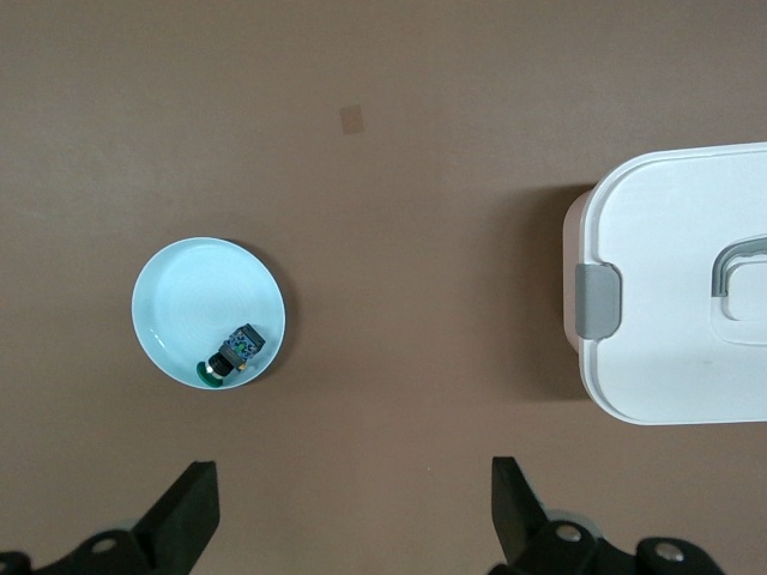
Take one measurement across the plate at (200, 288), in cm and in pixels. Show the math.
Actual size ≈ 18.7 cm
Edges: (132, 313), (284, 313)
Size in pixels = 284 − 132 = 152 px
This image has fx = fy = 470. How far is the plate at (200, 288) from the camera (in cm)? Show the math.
Depth = focal length × actual size ÷ size in pixels = 470 × 18.7 ÷ 152 = 57.8 cm
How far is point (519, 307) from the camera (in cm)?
55.1
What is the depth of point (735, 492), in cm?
57.9
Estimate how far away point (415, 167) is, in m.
0.529
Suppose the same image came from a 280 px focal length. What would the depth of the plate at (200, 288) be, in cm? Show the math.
Depth = focal length × actual size ÷ size in pixels = 280 × 18.7 ÷ 152 = 34.4 cm
